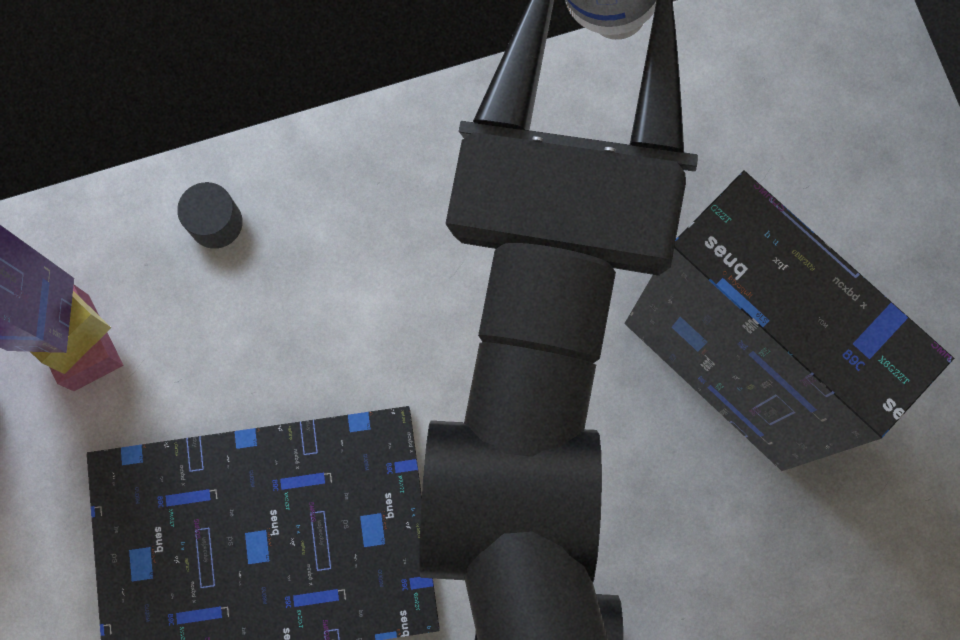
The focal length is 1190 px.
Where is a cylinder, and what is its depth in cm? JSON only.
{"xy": [210, 215], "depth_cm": 82.8}
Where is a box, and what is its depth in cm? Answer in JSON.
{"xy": [783, 331], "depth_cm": 63.1}
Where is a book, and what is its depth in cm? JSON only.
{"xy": [263, 534], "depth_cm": 80.3}
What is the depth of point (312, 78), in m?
1.43
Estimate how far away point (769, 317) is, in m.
0.63
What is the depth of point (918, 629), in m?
0.80
